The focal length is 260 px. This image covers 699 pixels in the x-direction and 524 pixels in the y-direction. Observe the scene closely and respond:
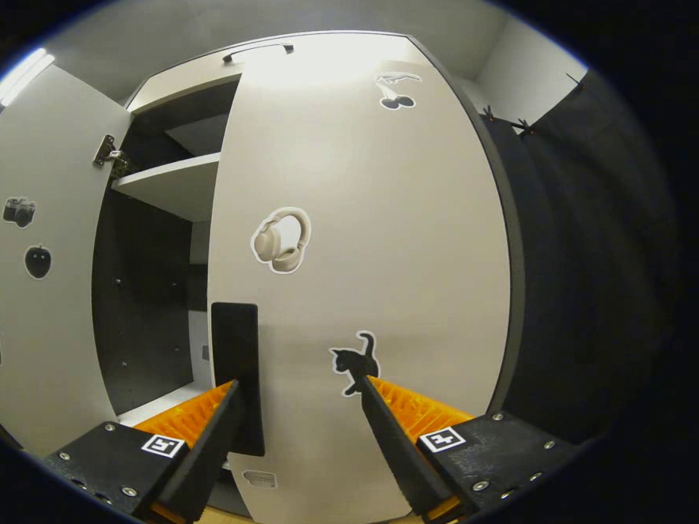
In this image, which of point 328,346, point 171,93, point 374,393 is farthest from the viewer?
point 171,93

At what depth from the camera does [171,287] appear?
0.427 meters

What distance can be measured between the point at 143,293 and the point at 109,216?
174 millimetres

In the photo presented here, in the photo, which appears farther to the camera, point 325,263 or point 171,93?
point 171,93

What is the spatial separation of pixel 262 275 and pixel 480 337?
0.620 ft

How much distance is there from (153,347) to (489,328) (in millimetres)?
529

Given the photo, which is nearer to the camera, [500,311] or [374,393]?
[374,393]

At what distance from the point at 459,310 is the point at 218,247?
20.5 cm

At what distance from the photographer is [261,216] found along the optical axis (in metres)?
0.193

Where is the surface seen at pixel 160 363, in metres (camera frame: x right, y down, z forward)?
(-0.364, 0.238, 0.362)

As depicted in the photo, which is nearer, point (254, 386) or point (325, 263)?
point (254, 386)

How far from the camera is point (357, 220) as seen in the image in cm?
19.4

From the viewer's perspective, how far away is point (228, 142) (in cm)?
20.5

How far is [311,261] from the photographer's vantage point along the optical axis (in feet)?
0.622

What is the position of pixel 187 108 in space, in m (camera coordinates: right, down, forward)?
(-0.256, -0.304, 0.285)

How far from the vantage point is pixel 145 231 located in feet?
1.131

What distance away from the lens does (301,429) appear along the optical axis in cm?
17.0

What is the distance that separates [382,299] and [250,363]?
107mm

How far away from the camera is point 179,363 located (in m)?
0.424

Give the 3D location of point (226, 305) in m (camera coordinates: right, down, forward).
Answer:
(-0.078, 0.032, 0.146)

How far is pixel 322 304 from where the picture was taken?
185mm

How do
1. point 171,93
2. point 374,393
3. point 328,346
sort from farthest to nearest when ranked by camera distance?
point 171,93 > point 328,346 > point 374,393

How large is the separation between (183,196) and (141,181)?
91 mm
